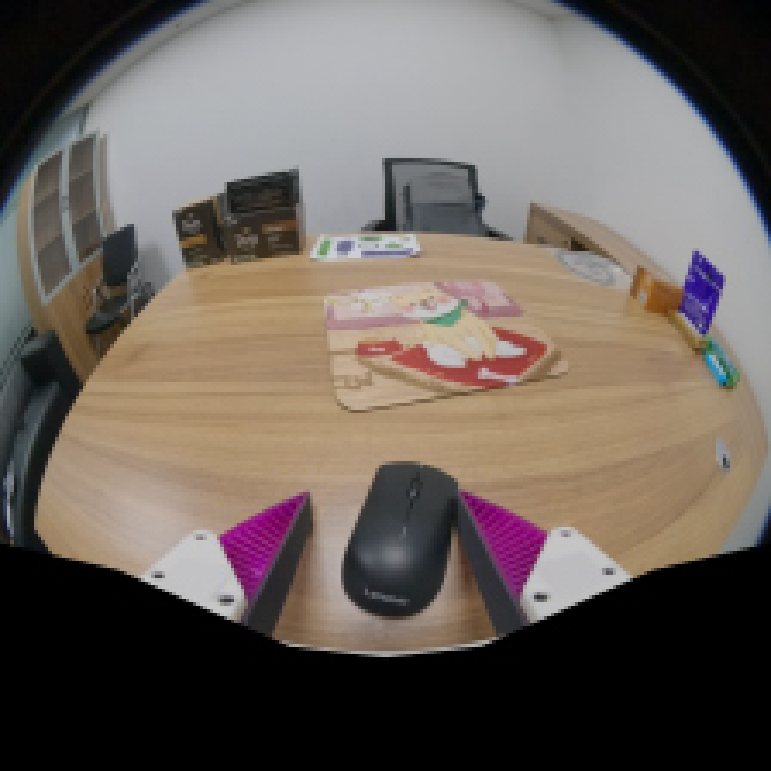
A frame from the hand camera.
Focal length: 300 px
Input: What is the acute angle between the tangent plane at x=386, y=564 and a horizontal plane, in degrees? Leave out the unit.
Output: 4
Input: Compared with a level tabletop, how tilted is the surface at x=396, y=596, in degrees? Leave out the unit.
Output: 28
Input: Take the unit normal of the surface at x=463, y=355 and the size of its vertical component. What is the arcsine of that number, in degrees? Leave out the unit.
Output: 88
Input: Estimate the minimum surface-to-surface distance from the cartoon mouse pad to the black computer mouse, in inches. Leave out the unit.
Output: 2.5
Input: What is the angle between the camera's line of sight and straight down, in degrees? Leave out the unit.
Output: 44
